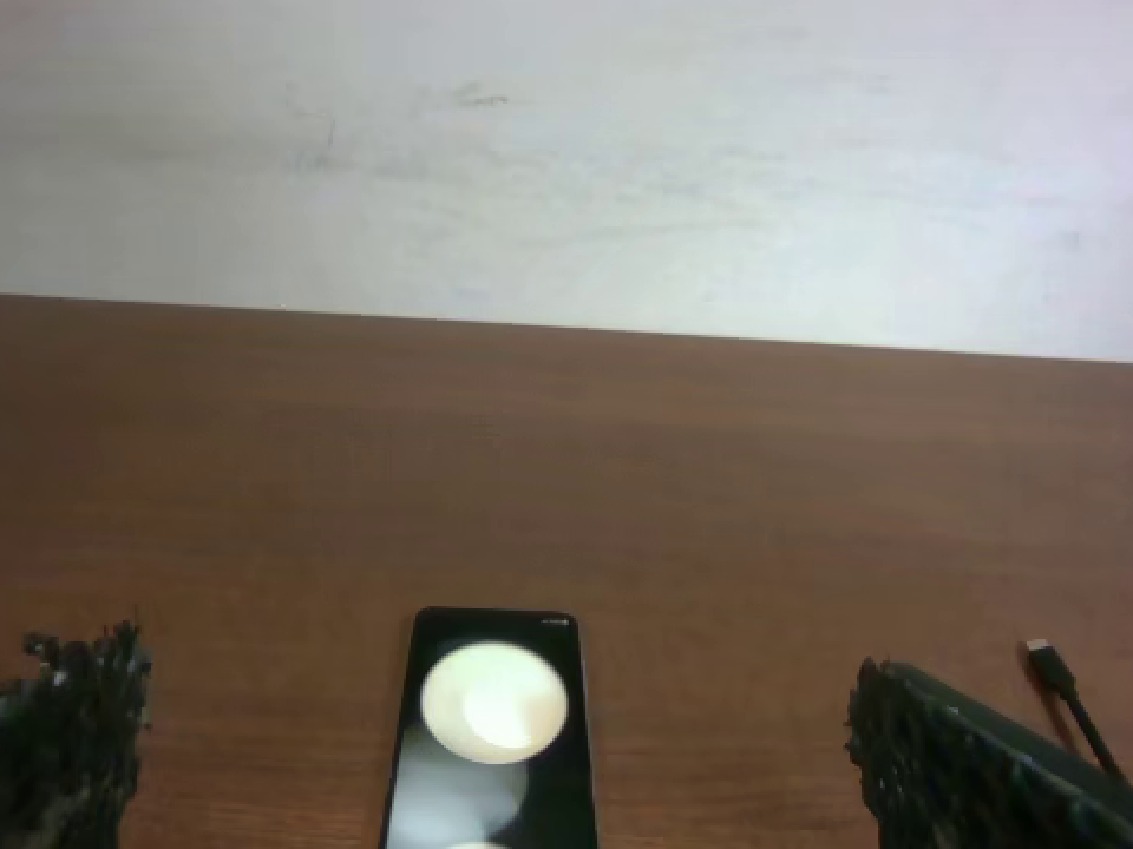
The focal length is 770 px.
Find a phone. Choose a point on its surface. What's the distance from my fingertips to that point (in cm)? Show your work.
Where the fingertips would meet: pixel (505, 696), depth ≈ 9.5 cm
Phone: pixel (489, 791), depth ≈ 27.0 cm
Ahead = object depth - fingertip depth = 27.0 - 9.5 = 17.5 cm
Right of the fingertips ≈ -0.7 cm
Down from the fingertips ≈ 9.6 cm
Distance = √(ahead² + right² + down²) = √(17.5² + (-0.7)² + 9.6²) = 20.0 cm
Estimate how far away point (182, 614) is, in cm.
33.8
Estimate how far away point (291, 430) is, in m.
0.477
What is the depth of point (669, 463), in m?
0.464
